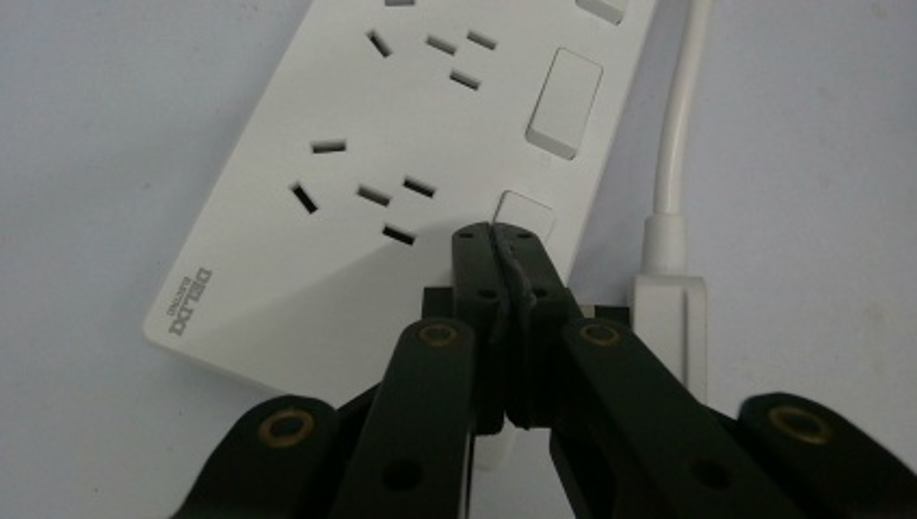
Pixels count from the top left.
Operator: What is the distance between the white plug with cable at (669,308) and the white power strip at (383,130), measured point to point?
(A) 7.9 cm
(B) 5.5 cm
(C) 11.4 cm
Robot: (A)
